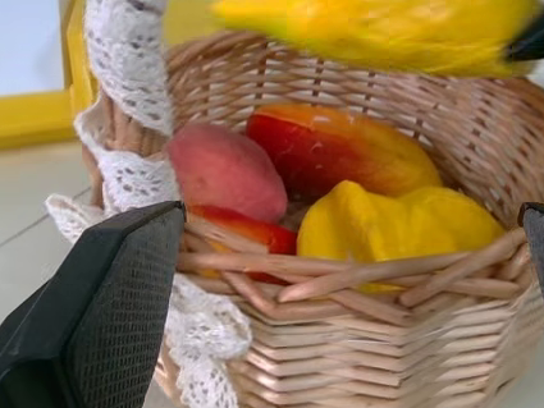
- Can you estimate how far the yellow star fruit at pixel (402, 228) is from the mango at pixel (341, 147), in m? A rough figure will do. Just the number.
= 0.08
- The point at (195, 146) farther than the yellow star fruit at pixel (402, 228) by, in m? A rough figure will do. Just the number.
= 0.06
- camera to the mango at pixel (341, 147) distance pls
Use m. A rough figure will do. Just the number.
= 0.27
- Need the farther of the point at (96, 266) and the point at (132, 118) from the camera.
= point at (132, 118)
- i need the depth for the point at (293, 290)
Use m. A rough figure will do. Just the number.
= 0.13
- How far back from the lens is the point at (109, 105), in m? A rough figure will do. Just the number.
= 0.12
